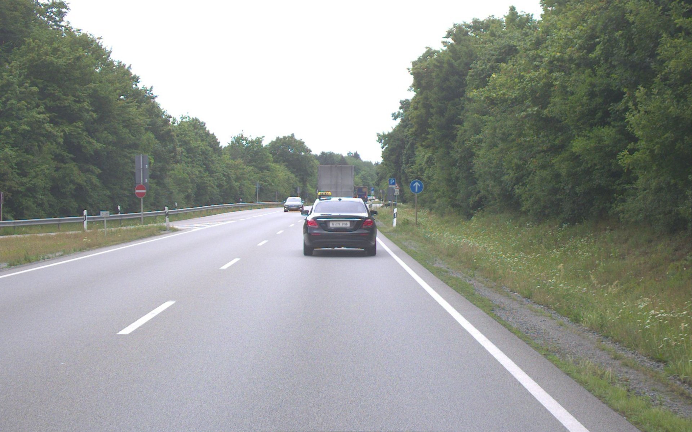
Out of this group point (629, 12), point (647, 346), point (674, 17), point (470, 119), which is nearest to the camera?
point (647, 346)

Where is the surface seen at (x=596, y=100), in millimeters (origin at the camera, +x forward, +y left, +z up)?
(29562, -6047, 2651)

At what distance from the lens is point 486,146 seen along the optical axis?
5425 cm

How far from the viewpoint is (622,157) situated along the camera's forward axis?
93.6ft

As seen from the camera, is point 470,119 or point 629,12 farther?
point 470,119

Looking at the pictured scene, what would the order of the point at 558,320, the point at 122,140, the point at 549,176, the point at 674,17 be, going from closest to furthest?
the point at 558,320 < the point at 674,17 < the point at 549,176 < the point at 122,140

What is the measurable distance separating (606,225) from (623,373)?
22.4 metres

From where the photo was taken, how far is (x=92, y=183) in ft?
235

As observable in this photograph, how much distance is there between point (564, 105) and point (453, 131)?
28943 millimetres

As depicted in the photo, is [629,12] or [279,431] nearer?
[279,431]

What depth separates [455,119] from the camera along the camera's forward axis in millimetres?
60336

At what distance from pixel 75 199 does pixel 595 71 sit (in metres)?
47.1

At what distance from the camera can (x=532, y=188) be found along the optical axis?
41580 millimetres

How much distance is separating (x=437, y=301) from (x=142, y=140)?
2457 inches

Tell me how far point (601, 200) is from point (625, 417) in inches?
994

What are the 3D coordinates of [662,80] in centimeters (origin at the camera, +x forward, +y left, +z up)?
(2453, -633, 260)

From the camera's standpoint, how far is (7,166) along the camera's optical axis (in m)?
64.5

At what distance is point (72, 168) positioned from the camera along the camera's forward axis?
7149 cm

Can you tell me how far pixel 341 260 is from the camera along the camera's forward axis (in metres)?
28.7

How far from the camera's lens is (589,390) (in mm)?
9837

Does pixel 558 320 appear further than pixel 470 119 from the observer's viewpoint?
No

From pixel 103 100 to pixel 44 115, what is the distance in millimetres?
7310

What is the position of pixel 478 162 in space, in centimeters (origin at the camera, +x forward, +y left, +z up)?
(5720, -625, 227)
